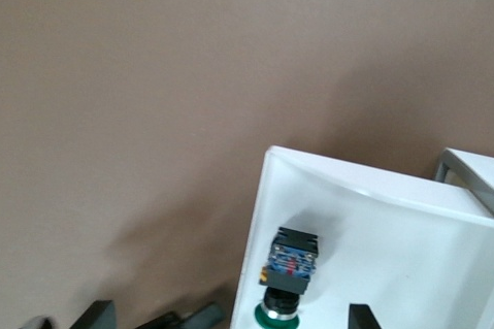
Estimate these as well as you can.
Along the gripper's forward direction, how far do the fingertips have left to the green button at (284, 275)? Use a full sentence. Along the tool axis, the green button at (284, 275) sits beyond the tool tip by 13.7 centimeters.
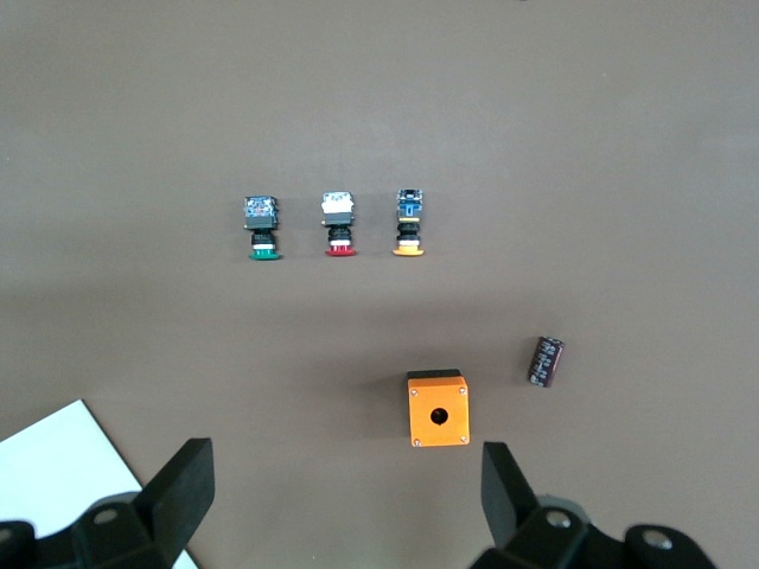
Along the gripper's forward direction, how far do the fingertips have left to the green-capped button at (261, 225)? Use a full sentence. Along the tool axis, the green-capped button at (261, 225) sits beyond the tool tip by 41.7 centimeters.
